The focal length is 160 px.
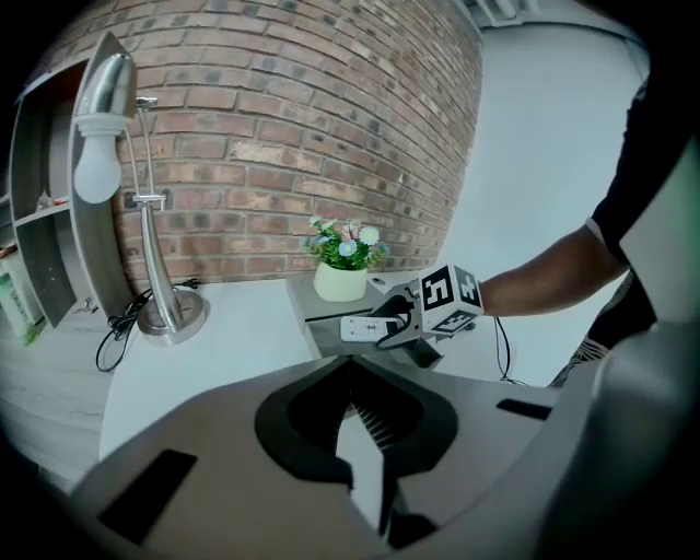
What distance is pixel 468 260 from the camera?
0.82 meters

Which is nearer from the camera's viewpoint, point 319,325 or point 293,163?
point 319,325

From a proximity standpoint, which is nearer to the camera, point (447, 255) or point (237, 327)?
point (237, 327)

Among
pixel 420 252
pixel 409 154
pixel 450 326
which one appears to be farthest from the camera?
pixel 420 252

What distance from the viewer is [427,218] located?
0.74 m

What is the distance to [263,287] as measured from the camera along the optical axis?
0.44 meters

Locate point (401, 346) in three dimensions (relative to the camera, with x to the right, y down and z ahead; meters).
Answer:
(0.095, 0.121, 0.270)

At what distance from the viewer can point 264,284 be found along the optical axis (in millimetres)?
454

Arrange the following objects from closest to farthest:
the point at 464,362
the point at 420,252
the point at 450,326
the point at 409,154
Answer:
the point at 450,326, the point at 464,362, the point at 409,154, the point at 420,252

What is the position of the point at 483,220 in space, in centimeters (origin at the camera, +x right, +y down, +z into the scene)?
(74.3, -31.0, 72.6)

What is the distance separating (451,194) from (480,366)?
2.761ft

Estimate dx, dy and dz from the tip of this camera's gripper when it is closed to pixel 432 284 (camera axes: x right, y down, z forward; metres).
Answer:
(0.111, -0.042, 0.107)

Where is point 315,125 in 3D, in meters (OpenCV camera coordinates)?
(-0.083, -0.395, 0.335)

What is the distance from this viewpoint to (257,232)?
1.320 feet

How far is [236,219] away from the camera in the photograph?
1.175 feet

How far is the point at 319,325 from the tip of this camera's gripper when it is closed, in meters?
0.23

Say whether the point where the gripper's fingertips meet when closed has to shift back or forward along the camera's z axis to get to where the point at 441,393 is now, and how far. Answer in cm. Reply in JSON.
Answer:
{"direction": "back", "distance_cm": 5.7}

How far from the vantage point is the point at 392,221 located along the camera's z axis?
2.079ft

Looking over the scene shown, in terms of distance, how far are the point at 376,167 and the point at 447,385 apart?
594 mm

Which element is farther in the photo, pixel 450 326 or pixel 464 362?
pixel 464 362

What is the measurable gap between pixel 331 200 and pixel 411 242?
18.38 inches

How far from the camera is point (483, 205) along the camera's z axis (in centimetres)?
71.4

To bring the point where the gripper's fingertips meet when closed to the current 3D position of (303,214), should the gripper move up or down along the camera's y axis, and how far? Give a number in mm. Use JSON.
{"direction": "up", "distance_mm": 231}

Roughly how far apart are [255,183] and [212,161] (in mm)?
115

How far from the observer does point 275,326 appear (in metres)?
0.33

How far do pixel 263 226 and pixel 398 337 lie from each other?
416mm

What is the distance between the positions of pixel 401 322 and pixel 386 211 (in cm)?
43.8
